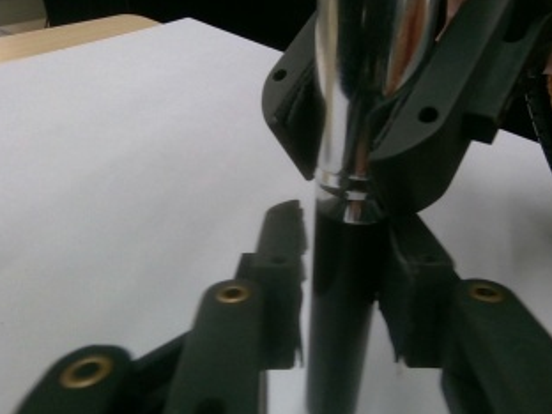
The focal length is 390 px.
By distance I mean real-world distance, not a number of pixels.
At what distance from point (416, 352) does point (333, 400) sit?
41mm

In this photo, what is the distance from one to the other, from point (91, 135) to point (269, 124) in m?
0.260

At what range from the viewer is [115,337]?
0.589 ft

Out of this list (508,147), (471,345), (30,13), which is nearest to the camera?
(471,345)

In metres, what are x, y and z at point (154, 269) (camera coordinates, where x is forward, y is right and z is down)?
(0.211, -0.065, 0.034)

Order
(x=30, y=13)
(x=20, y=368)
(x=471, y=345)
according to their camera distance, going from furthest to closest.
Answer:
(x=30, y=13)
(x=20, y=368)
(x=471, y=345)

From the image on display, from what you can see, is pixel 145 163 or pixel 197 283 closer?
pixel 197 283

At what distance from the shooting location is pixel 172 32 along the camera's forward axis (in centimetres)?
48.5

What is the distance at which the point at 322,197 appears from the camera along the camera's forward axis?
7.8 centimetres

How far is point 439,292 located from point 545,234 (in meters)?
0.287

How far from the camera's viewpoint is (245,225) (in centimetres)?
24.8

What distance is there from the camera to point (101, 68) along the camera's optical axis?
0.381 m

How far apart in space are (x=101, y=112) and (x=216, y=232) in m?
0.163

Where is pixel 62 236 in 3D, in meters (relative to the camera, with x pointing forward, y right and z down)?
(0.219, -0.117, 0.016)

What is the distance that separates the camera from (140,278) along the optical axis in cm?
20.5

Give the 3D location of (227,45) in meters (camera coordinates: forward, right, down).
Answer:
(0.487, -0.060, -0.204)

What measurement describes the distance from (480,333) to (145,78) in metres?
0.386

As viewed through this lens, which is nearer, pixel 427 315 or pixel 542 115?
pixel 427 315

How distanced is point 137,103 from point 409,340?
12.81 inches

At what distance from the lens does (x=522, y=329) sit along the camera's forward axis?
0.058 m

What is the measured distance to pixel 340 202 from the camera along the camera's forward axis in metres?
0.076

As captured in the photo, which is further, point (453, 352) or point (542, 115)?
point (542, 115)

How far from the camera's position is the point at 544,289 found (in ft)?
0.802
